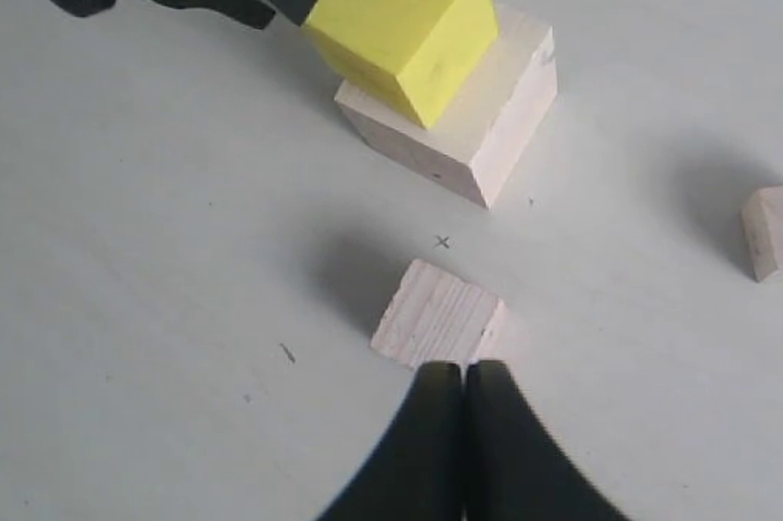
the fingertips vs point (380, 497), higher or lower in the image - higher
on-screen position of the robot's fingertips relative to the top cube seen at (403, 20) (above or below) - below
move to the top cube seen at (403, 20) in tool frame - 2.0 centimetres left / 3.7 centimetres up / 21.4 centimetres forward
